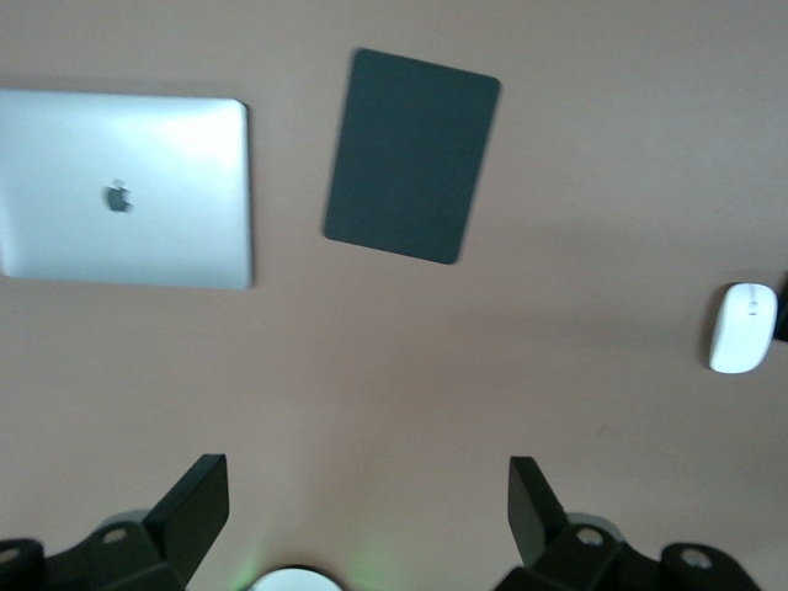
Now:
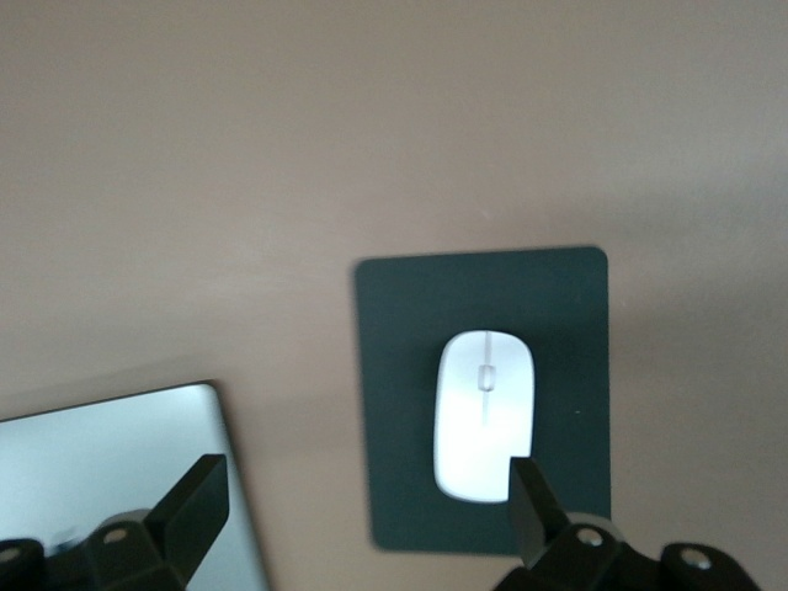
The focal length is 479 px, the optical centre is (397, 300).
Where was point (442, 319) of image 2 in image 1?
[400, 103]
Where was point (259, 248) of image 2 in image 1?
[300, 26]
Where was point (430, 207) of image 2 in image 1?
[411, 32]
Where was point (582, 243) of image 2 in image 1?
[489, 80]
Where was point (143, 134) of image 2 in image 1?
out of view
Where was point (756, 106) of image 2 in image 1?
[597, 29]
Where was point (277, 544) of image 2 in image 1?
[265, 222]
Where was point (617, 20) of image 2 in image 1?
out of view
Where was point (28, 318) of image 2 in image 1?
[127, 28]
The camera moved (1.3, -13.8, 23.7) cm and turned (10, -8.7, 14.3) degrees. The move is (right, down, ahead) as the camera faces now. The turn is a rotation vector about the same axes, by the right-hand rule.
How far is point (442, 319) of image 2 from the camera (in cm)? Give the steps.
In image 1: (400, 103)
Lens distortion: small
Corrected for the turn = (400, 103) rotated by (-10, 8.7, -14.3) degrees = (434, 190)
Parallax in y = 190 − 319 = -129 px
Pixels from centre = 190 − 300 = -110 px
Depth = (focal length × move down − pixels from centre × move ahead) ÷ parallax = (479 × (-13.8) − (-110) × 23.7) ÷ (-129) = (-6610.2 − (-2607)) ÷ (-129) = -4003.2 ÷ (-129) = 31.0 cm
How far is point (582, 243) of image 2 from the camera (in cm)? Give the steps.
In image 1: (489, 80)
Lens distortion: small
Corrected for the turn = (489, 80) rotated by (-10, 8.7, -14.3) degrees = (512, 145)
Parallax in y = 145 − 243 = -98 px
Pixels from centre = 145 − 300 = -155 px
Depth = (focal length × move down − pixels from centre × move ahead) ÷ parallax = (479 × (-13.8) − (-155) × 23.7) ÷ (-98) = (-6610.2 − (-3673.5)) ÷ (-98) = -2936.7 ÷ (-98) = 30.0 cm
